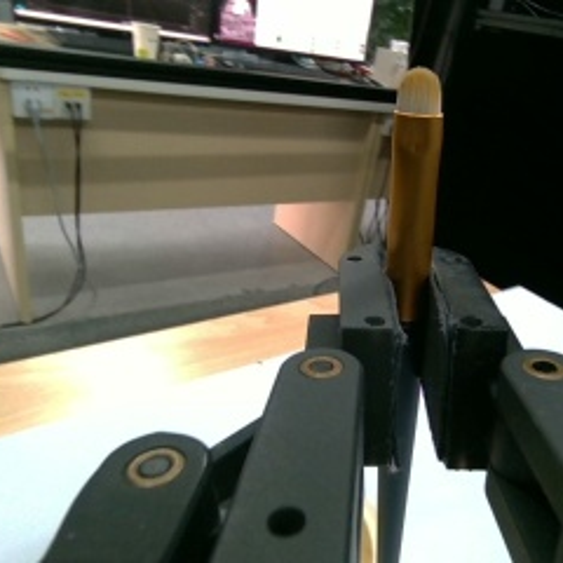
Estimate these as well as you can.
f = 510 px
- What's your best estimate of how long the brush is? Answer in centimetres. Leave out the unit.
= 4.7
- What is the distance between the pale desk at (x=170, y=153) and the brush at (x=416, y=177), measured point to point? Answer in centimetres. Leave out the unit.
= 155.3
